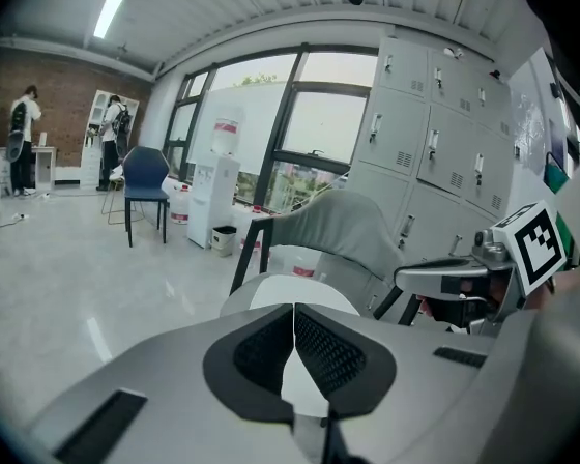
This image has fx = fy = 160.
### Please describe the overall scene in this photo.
The photo shows an indoor room with a glossy pale floor, large dark-framed windows and a brick wall in the background. A grey chair stands just beyond the dark gripper, with grey lockers to the right and a white water dispenser and a blue chair further back. Two people wearing backpacks stand on the far left, and a device bearing a black-and-white square marker is visible on the right.

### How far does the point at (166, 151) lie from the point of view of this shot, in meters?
2.7 m

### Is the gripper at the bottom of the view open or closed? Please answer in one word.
Closed

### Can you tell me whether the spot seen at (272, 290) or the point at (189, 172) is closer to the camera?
the spot seen at (272, 290)

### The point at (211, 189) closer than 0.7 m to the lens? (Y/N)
N

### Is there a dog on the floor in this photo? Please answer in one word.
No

